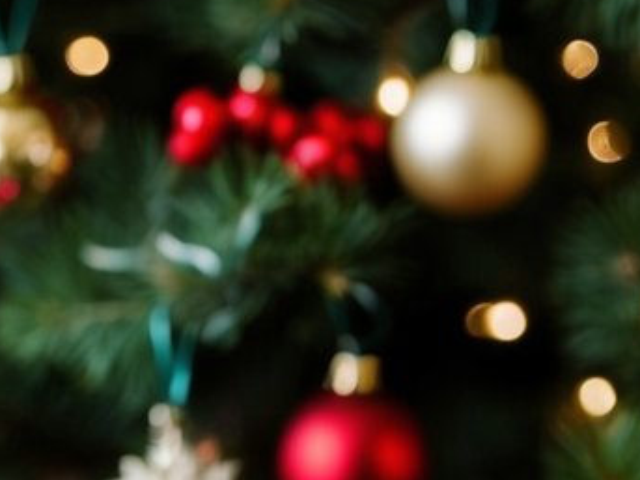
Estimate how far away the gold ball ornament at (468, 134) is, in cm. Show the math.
Endpoints: (465, 30), (465, 216)
Actual span: about 8.1 cm
Span in pixels = 216 - 30 = 186 px
Focal length: about 1770 px
Depth = focal length * actual span / span in pixels = 1770 * 8.1 / 186 = 77.1 cm
